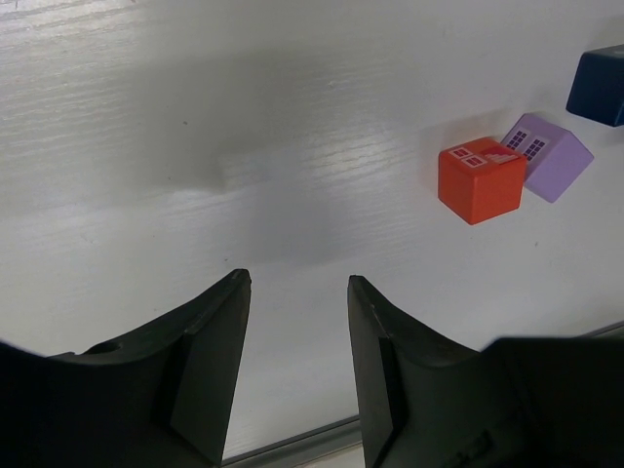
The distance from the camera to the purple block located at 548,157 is 0.182 meters.
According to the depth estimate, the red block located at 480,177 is 0.176 meters from the camera.
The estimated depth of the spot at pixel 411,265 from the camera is 0.237 meters.
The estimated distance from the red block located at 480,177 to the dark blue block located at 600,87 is 0.078 meters.
